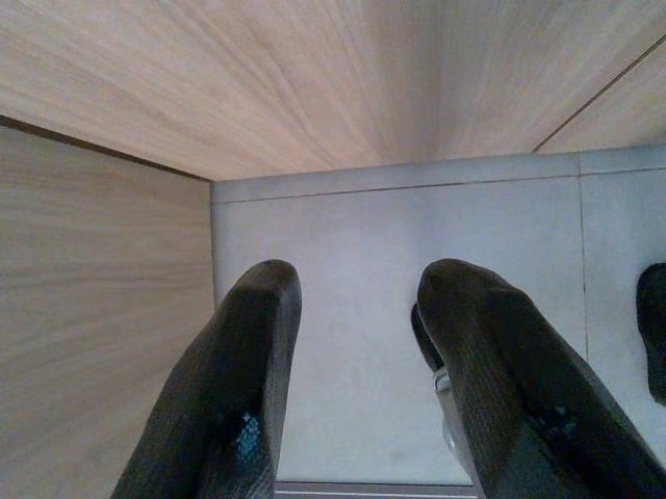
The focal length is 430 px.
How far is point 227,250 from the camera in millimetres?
738

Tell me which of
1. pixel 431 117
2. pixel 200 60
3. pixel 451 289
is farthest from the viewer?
pixel 431 117

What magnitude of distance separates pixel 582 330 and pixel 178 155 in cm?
62.6

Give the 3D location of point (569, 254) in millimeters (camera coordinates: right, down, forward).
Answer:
(354, 8, 636)

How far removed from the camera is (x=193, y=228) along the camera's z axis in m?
0.658

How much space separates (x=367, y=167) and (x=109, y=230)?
0.389 metres

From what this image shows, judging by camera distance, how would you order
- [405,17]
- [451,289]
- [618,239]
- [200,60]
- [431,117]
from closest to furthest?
[451,289]
[405,17]
[200,60]
[431,117]
[618,239]

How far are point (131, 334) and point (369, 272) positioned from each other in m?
0.362

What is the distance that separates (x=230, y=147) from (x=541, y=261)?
0.488 metres

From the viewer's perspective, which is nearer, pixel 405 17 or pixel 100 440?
pixel 405 17

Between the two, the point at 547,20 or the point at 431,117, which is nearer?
the point at 547,20

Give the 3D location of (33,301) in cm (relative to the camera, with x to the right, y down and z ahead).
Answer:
(-28.0, 4.9, 38.1)

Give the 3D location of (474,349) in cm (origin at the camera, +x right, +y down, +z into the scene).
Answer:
(2.3, 1.7, 7.2)

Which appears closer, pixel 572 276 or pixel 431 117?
pixel 431 117

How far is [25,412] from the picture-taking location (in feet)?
1.221

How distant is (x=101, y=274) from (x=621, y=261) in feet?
2.322

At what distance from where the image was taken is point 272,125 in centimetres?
39.6

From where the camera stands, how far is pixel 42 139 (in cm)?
38.5

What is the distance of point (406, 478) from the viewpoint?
69.5 centimetres

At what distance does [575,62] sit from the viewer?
279mm

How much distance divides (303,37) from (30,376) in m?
0.381

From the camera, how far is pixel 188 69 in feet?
0.857

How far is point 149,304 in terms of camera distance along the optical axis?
53.9 cm
